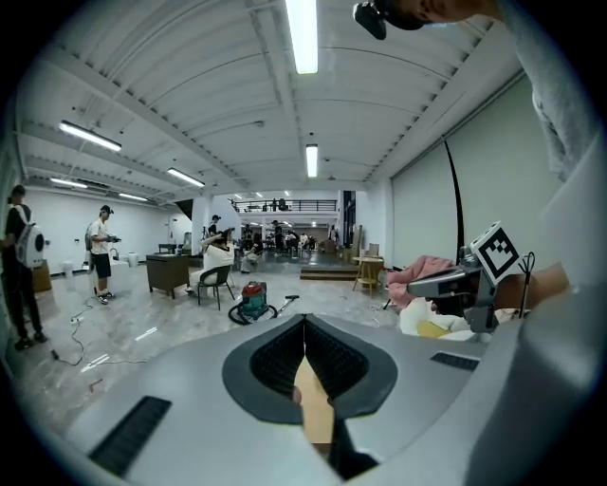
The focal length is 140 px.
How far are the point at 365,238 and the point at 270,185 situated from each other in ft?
11.174

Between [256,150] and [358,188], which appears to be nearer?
[256,150]

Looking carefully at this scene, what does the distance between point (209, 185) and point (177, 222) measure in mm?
2363

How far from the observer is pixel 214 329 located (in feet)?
4.615

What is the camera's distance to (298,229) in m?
5.477

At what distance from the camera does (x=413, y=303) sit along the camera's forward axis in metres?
1.366

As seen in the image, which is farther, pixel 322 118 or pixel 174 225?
pixel 174 225

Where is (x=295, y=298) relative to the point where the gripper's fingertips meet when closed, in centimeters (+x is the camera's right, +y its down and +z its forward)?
(-12.8, 91.7, 239.2)

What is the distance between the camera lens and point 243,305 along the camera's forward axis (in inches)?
71.59

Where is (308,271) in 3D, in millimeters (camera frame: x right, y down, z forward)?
(189, 745, 4051)

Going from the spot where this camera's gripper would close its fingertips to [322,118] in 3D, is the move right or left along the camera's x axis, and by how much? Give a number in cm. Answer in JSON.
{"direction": "right", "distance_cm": 30.3}

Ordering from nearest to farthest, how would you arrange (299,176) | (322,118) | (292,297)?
(322,118)
(292,297)
(299,176)

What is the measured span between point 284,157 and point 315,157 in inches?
37.42

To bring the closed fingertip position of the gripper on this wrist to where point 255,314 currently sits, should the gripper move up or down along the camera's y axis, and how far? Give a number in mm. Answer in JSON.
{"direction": "down", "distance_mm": 874}

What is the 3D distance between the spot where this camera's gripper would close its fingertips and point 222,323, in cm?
201.6

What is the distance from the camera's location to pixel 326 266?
4265 mm

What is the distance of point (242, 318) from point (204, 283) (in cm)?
90.3

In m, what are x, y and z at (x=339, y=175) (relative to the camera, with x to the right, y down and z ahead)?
(1.039, -1.968, 3.735)

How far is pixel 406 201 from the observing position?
8.083 ft

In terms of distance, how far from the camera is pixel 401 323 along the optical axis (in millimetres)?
1243

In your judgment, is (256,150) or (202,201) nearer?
(256,150)

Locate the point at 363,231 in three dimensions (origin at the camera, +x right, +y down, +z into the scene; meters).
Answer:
(2.016, -0.454, 4.469)

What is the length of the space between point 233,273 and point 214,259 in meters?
2.380

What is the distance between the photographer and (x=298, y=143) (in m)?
2.217

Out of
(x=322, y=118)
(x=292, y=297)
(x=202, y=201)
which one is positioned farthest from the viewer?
(x=202, y=201)

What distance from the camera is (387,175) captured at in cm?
287.2

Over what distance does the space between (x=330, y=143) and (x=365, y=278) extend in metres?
2.763
